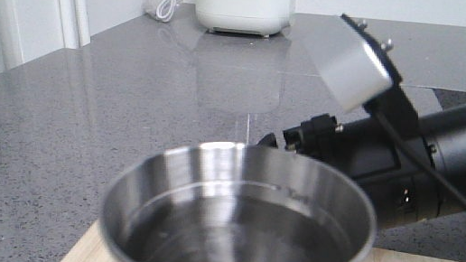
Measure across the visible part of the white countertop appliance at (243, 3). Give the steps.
Actual size ≈ 20.6 cm
Edges: (195, 3), (293, 3)
Size in the image = 293 - 195 = 98 px
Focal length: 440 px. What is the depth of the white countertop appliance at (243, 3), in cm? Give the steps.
Distance from the camera = focal length × actual size / size in the image = 440 × 20.6 / 98 = 92.5 cm
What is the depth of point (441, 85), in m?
0.71
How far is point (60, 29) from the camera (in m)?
0.79
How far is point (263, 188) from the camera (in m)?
0.10
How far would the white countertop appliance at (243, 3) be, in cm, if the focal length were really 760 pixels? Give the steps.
Distance from the camera = focal length × actual size / size in the image = 760 × 20.6 / 98 = 159.8 cm
